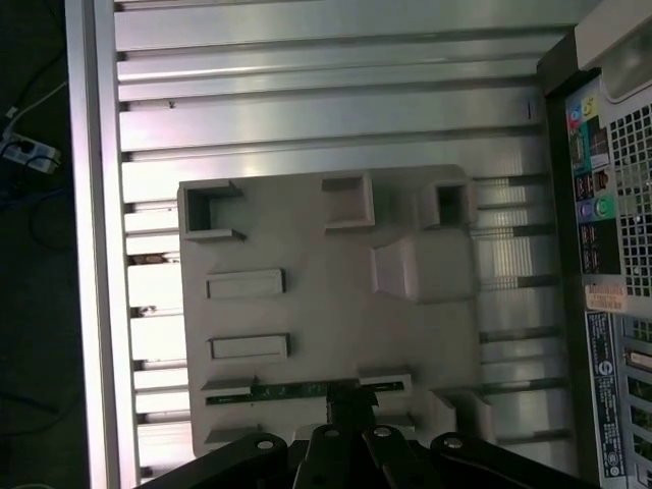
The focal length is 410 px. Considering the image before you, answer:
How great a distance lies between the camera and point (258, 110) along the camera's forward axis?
312 millimetres

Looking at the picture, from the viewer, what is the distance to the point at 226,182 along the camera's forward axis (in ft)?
0.87

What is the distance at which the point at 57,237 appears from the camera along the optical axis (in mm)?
1112

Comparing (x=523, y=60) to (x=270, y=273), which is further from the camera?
(x=523, y=60)

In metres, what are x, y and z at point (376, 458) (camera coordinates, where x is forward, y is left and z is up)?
(0.104, -0.014, -0.054)

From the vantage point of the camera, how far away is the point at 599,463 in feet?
0.95

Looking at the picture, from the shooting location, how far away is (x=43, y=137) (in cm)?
113.3

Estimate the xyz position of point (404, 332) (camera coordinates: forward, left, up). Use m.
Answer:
(0.301, -0.060, -0.061)

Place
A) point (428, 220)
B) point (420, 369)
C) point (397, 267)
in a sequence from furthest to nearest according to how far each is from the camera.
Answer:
point (420, 369), point (428, 220), point (397, 267)

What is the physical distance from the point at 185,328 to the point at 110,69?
0.683 ft

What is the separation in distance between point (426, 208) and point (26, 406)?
1.29 metres

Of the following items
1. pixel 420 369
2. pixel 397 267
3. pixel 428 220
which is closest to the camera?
pixel 397 267

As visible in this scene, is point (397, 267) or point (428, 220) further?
point (428, 220)

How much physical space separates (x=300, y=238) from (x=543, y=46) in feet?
0.81

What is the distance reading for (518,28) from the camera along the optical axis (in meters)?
0.32

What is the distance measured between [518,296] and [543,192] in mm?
84

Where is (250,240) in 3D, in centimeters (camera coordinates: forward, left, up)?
(29.9, 5.5, 0.7)

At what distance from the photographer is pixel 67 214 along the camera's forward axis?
3.663 feet

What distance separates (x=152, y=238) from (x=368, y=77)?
0.21 meters

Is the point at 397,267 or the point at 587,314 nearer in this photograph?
the point at 397,267

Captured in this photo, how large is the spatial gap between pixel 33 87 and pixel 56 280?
0.56 metres

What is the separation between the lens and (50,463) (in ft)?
3.58

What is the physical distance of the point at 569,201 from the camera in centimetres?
29.4
